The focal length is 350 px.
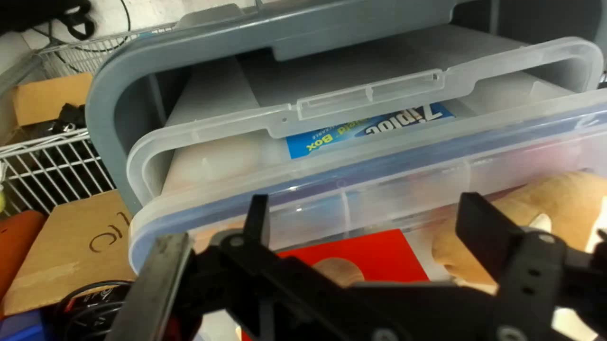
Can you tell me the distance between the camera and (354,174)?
0.227 m

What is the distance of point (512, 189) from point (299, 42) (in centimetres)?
18.4

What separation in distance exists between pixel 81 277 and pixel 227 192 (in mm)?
365

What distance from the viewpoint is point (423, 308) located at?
0.285 feet

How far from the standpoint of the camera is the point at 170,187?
27.0 centimetres

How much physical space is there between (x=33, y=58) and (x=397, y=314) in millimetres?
1284

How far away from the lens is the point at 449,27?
1.279 ft

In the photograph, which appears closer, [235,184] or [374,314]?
[374,314]

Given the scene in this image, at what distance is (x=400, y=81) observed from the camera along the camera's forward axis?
0.860 ft

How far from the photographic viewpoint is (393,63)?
1.048 ft

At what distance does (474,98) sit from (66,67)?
4.006 feet

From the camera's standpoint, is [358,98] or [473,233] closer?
[473,233]

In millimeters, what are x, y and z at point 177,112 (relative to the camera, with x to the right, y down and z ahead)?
(-117, -55, 324)

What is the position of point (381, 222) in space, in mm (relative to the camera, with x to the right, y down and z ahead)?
(56, 37, 249)

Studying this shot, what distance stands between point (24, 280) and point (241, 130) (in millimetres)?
443

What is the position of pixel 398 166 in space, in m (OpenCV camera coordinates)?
(0.063, -0.002, 0.228)

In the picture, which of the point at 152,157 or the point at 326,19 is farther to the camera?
the point at 152,157

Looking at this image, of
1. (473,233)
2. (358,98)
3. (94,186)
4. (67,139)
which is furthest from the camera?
(94,186)

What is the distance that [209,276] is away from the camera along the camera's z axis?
111 mm

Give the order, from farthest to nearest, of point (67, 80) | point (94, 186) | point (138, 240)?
point (67, 80), point (94, 186), point (138, 240)

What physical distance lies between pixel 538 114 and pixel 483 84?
76 mm

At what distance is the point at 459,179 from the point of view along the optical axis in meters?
0.239

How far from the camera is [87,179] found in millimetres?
595
